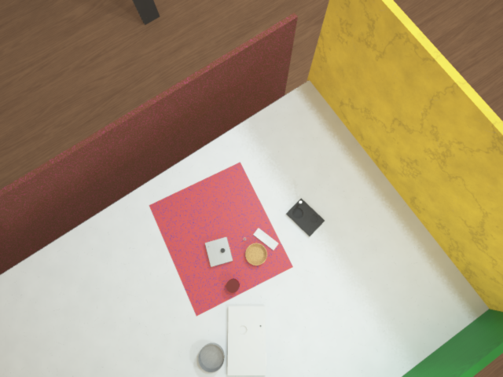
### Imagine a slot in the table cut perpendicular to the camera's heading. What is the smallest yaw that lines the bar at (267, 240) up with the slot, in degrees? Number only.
38

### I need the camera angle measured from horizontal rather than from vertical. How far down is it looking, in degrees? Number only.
78

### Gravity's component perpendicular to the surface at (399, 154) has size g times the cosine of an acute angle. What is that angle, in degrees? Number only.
90

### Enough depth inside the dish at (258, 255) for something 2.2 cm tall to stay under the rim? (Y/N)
N

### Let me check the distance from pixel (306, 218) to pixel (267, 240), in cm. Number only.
15.9

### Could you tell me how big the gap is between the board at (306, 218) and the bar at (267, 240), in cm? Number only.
9.5

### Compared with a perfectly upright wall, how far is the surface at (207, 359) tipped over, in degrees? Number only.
90

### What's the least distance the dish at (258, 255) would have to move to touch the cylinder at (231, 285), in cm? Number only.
7.3

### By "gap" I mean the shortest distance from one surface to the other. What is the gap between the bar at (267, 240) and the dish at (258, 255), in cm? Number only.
1.5

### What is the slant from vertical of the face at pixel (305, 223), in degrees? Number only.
90

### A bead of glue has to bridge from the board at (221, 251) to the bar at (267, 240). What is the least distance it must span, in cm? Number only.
9.4

